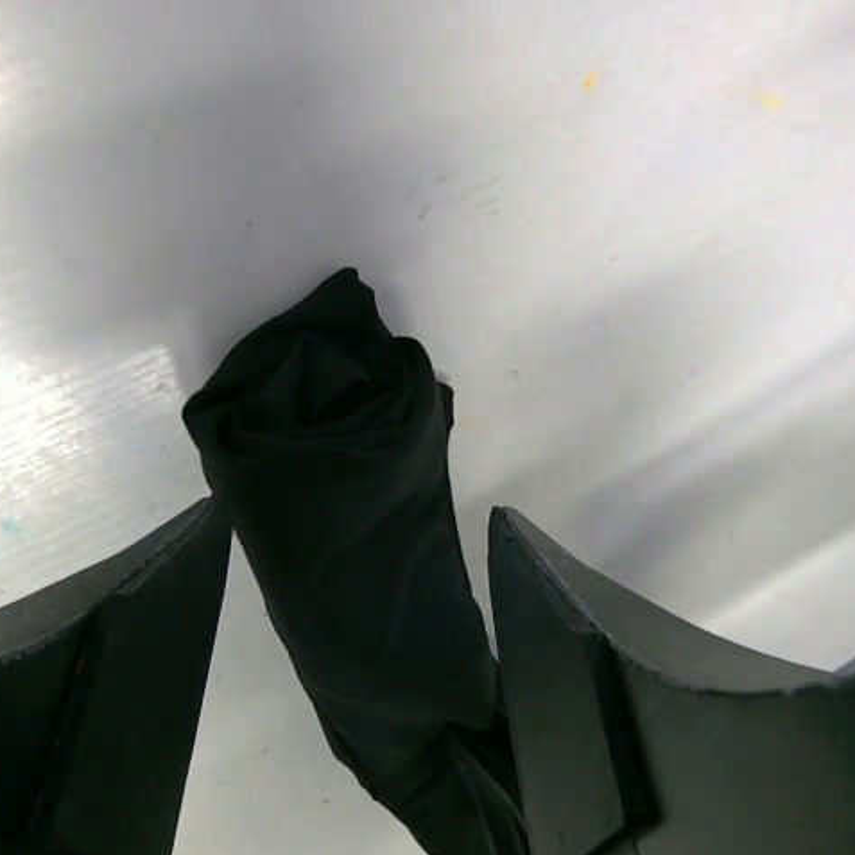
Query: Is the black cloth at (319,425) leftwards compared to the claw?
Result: Yes
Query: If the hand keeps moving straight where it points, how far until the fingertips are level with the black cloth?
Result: About 3.5 centimetres
